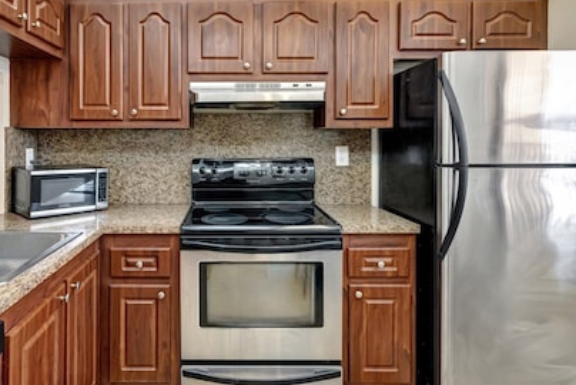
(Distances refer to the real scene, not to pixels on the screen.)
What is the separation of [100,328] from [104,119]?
3.62 ft

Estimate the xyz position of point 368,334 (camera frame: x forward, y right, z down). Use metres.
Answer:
(2.30, 0.37, 0.68)

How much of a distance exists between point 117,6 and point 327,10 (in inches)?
45.9

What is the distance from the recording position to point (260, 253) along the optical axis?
2.13 m

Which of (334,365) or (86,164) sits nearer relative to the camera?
(334,365)

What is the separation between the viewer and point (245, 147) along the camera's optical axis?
9.13 feet

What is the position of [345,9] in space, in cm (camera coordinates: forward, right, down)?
(243, 31, -102)

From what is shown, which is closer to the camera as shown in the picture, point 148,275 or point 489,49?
point 148,275

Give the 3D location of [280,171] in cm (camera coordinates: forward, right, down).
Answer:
(272, -6, -13)

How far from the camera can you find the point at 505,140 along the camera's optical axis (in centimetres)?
205

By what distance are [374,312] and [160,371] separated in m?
1.09

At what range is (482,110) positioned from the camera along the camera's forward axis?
6.70 feet

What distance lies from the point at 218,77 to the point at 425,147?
1.13 meters

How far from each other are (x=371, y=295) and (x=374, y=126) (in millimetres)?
917

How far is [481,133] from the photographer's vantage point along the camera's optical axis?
205 centimetres

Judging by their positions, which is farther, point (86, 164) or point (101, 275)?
point (86, 164)

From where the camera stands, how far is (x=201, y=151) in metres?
2.75

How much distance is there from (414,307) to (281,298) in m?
0.66

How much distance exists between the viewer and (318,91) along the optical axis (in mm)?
2417

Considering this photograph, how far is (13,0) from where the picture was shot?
1641mm

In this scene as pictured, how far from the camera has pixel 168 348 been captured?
2169 mm
